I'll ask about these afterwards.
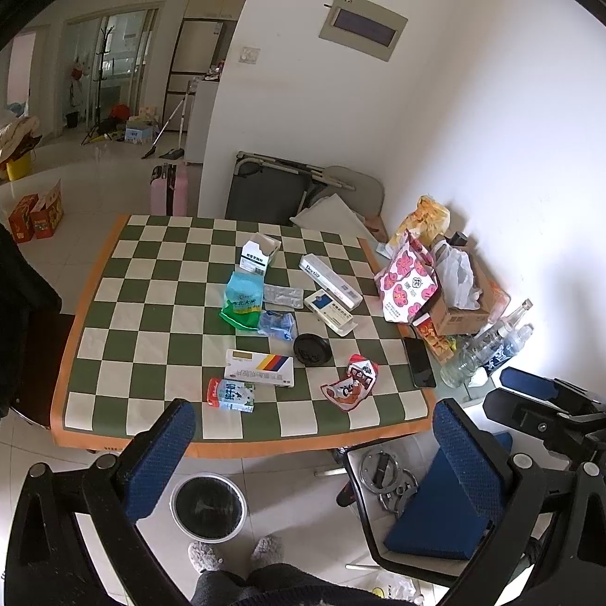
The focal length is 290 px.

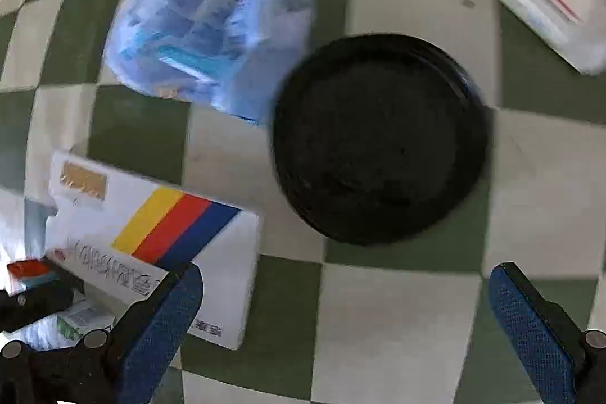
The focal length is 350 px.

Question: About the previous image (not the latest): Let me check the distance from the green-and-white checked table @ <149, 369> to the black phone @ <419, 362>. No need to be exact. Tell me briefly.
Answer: Best guess: 66 centimeters.

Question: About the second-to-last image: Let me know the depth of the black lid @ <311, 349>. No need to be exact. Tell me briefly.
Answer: Depth: 65 centimeters.

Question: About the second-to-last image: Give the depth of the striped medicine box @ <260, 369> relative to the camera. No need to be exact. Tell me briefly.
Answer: Depth: 58 centimeters.

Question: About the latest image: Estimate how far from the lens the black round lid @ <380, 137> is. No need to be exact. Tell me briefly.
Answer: Depth: 17 centimeters.

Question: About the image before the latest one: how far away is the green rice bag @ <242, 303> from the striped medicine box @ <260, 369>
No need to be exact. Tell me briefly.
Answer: My estimate is 16 centimeters.

